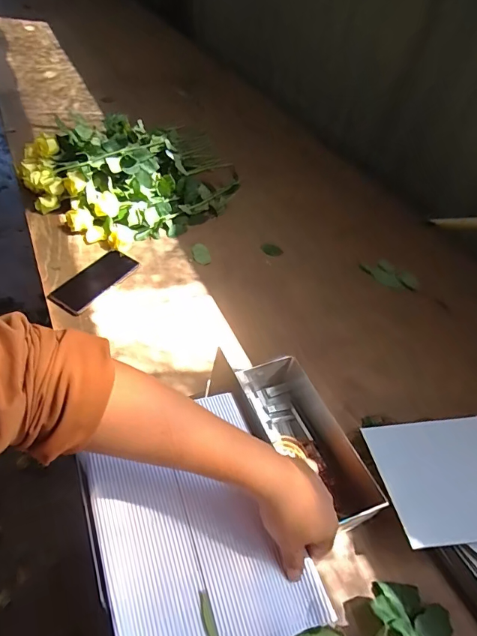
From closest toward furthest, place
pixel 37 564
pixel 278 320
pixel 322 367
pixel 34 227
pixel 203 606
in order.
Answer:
pixel 203 606
pixel 322 367
pixel 278 320
pixel 34 227
pixel 37 564

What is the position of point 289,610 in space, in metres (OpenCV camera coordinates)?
(0.040, 0.239, 0.374)

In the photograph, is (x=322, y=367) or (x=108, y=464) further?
(x=322, y=367)

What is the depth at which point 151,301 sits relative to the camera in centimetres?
74.2

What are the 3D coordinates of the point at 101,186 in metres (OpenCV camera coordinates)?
(-0.305, -0.295, 0.884)

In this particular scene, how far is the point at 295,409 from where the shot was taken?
0.621m

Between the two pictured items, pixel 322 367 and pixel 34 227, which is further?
pixel 34 227

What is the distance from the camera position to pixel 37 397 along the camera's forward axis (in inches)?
10.11

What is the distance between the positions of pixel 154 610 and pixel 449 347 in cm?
65.2

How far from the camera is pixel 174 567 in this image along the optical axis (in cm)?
36.5

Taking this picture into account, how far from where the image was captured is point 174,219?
89.0 cm

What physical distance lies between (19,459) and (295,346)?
1001mm

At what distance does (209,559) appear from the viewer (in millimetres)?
371

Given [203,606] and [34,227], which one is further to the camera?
[34,227]

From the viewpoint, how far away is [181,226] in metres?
0.899

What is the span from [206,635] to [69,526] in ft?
3.461

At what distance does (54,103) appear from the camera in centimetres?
129.4

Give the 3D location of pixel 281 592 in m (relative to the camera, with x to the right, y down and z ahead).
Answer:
(0.034, 0.228, 0.378)

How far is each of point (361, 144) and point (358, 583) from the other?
1091mm

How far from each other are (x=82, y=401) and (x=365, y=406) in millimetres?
502

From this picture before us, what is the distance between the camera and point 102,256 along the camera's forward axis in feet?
2.653

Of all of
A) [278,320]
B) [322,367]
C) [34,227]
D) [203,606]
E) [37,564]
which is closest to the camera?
[203,606]

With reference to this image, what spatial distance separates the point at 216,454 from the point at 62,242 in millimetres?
668
